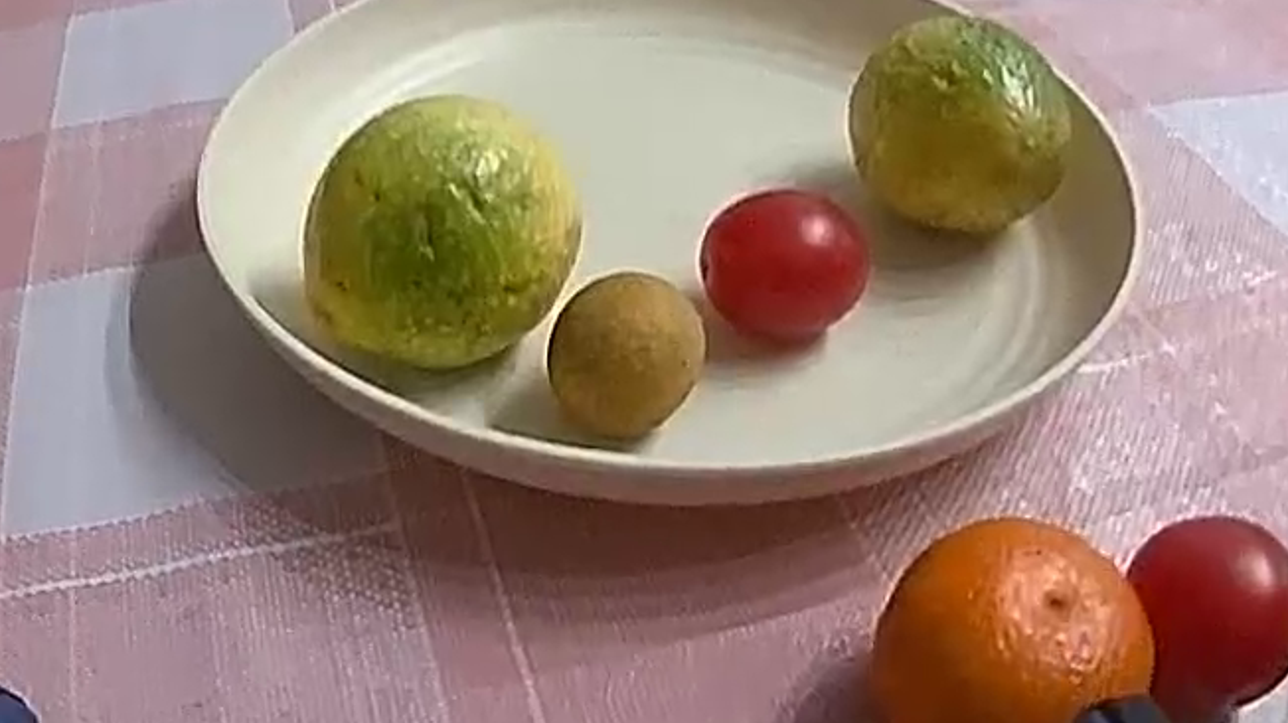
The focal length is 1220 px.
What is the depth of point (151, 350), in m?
0.238
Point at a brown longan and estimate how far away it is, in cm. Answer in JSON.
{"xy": [625, 354], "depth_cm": 19.7}
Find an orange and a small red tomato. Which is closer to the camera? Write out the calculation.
Orange: pixel (1010, 650), depth ≈ 14.5 cm
Small red tomato: pixel (783, 265), depth ≈ 21.5 cm
Depths: 14.5 < 21.5
Closer to the camera: orange
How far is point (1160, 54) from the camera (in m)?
0.336
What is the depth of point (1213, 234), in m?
0.264
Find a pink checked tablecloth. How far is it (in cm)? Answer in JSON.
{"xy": [265, 607], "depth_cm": 19.0}
